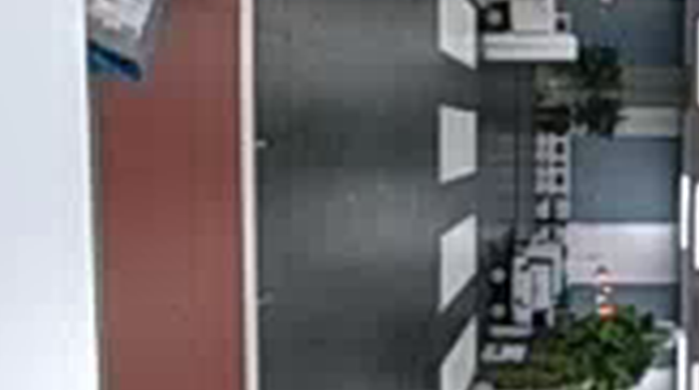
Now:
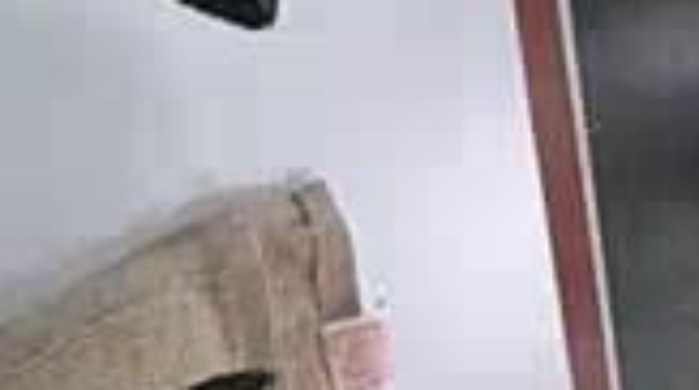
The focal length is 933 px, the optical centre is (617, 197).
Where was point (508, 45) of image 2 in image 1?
[72, 208]
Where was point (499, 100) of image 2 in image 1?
[53, 254]
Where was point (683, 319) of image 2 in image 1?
out of view
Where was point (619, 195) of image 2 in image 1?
[287, 369]
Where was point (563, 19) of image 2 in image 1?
[246, 185]
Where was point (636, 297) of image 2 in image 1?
out of view
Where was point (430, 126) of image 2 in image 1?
out of view
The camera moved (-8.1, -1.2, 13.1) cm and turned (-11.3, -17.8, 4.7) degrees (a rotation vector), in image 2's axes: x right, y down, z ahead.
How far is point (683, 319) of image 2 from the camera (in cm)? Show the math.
In image 1: out of view, so can't triangulate
Estimated depth ~ 442.8 cm
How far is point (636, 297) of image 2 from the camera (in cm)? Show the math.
In image 1: out of view, so can't triangulate
Estimated depth ~ 365.1 cm
